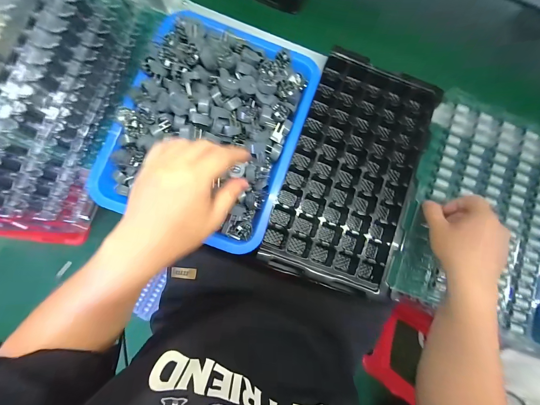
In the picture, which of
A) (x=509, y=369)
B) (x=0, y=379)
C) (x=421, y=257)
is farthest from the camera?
(x=509, y=369)

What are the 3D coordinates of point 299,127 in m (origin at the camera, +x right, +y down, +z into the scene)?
(0.045, -0.117, 0.372)

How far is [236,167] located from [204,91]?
115mm

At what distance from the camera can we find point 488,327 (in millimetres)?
294

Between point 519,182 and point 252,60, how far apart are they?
0.470 m

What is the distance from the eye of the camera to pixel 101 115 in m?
0.345

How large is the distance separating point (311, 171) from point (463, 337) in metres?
0.296

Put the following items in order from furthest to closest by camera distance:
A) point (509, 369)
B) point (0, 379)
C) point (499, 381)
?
point (509, 369) → point (499, 381) → point (0, 379)

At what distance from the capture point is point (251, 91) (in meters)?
0.351

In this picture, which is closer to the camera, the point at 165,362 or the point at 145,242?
the point at 145,242

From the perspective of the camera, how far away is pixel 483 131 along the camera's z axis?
40.3 cm

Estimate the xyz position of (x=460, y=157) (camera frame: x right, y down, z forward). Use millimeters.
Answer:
(323, -76, 406)

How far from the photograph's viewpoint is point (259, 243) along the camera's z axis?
34.6 centimetres

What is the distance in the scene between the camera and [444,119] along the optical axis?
0.408 m

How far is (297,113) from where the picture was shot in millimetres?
377

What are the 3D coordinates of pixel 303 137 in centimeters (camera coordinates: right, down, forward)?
(5.6, -10.8, 39.9)

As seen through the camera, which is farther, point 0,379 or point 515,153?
point 515,153

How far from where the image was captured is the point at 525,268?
38.5cm

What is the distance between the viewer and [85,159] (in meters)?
0.344

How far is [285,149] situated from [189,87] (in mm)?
161

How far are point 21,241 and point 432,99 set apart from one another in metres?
1.736

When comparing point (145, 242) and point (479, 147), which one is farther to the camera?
point (479, 147)

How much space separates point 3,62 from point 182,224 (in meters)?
0.229
